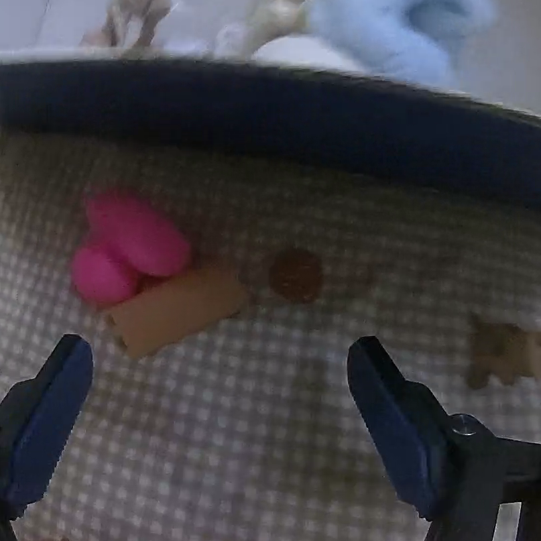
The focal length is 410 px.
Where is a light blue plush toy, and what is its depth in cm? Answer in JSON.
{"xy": [400, 4], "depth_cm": 11.8}
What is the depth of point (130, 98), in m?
0.104
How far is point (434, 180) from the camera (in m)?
0.135
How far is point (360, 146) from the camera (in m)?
0.109
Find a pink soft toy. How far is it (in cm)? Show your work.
Position in the image: (132, 243)
Opposite edges: (97, 195), (139, 280)
Apparent span = √((139 − 97)² + (280 − 195)²) = 95 px
Actual span ≈ 3.6 cm
Depth = focal length × actual span / apparent span = 410 × 3.6 / 95 = 15.5 cm
